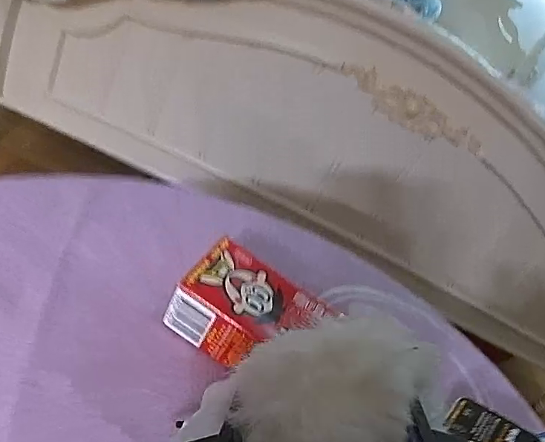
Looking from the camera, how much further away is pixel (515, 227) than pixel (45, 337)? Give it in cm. 75.8 centimetres
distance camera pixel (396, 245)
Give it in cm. 103.6 centimetres
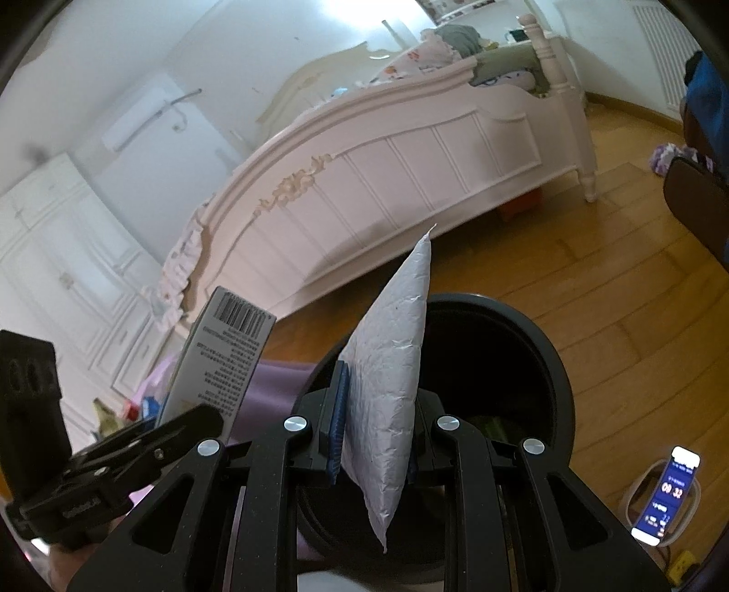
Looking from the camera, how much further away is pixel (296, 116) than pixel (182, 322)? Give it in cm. 110.6 centimetres
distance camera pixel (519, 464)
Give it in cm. 6.0 centimetres
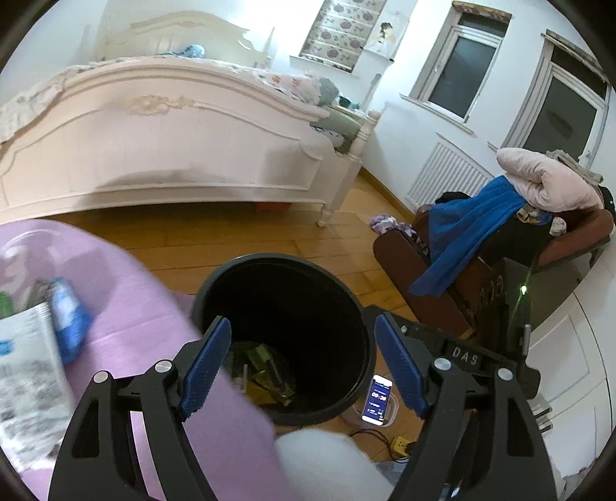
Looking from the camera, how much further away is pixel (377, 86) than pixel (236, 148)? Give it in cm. 109.1 centimetres
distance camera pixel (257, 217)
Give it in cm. 119.8 centimetres
